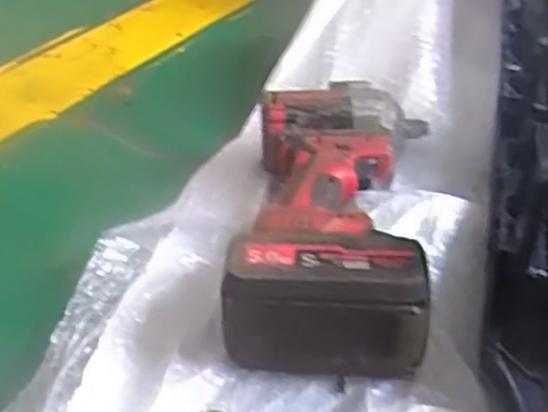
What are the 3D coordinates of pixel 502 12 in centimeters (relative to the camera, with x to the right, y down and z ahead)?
(22.2, -18.8, 70.6)

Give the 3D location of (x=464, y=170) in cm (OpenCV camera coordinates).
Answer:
(16.2, -3.0, 61.5)

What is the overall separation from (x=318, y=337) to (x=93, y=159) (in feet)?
1.05

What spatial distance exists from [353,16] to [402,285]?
16.12 inches

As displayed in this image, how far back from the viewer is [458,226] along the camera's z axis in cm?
51.9

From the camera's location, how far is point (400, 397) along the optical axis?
423mm

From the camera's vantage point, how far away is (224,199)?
57.4cm

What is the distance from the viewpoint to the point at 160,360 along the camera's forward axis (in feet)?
1.47

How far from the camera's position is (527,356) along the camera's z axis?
418 millimetres

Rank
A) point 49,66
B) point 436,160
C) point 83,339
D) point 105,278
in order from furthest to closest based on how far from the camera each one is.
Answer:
point 49,66 → point 436,160 → point 105,278 → point 83,339

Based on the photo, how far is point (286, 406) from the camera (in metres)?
0.43

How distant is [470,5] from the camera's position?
0.73 metres

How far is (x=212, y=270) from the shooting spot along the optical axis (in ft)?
1.71

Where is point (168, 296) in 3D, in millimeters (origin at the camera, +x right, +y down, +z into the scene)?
(-70, 60, 477)

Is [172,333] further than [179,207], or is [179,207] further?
[179,207]

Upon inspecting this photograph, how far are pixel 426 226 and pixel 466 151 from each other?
0.404 ft

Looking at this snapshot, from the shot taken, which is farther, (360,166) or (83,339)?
(360,166)

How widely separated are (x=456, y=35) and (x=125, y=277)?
0.44 meters

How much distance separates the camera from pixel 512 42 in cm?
69.2

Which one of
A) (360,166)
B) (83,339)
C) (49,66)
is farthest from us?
(49,66)

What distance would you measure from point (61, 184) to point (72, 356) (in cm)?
23.5

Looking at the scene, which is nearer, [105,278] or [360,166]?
[105,278]

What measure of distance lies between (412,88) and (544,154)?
27.3cm
